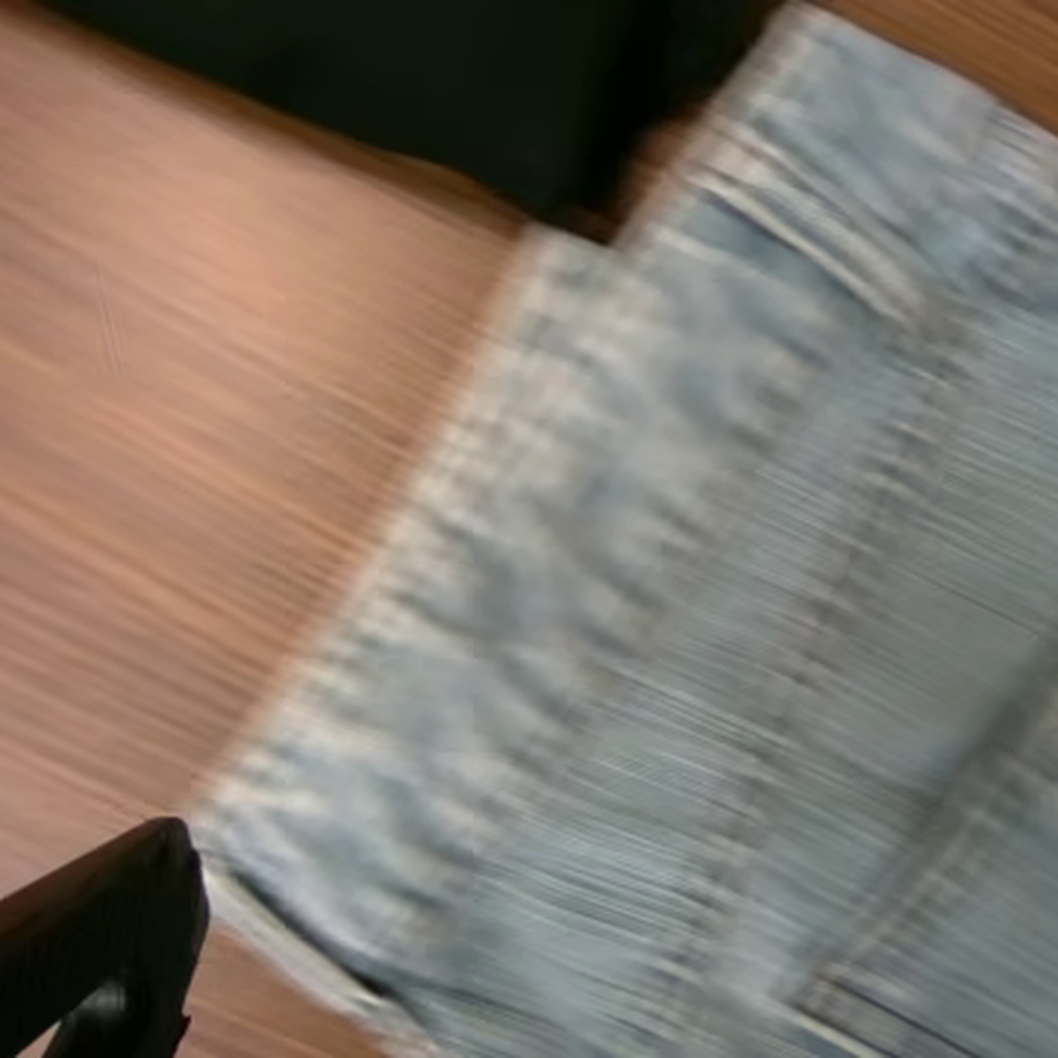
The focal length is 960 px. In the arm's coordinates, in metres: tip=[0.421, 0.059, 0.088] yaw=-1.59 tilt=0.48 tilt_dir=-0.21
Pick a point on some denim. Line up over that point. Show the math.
Denim: at (927, 556)
Spot straight below the gripper: (610, 704)
Offset right in the image ≈ 0.066 m
Offset up in the image ≈ 0.030 m
Image right, in the arm's axes = (cos(yaw), sin(yaw)) = (cos(-1.59), sin(-1.59)) = (-0.019, -1.000)
Image up, in the arm's axes = (-sin(yaw), cos(yaw)) = (1.000, -0.019)
Move = offset right × image right + offset up × image up = 0.066 × (-0.019, -1.000) + 0.030 × (1.000, -0.019) = (0.029, -0.067) m
Target = tip + move = (0.421, 0.059) + (0.029, -0.067) = (0.450, -0.008) m
Length of the move = √(0.029² + (-0.067)²) = 0.073 m
Lined up to begin with (within 0.02 m)? 0.073 ≥ 0.02, so no
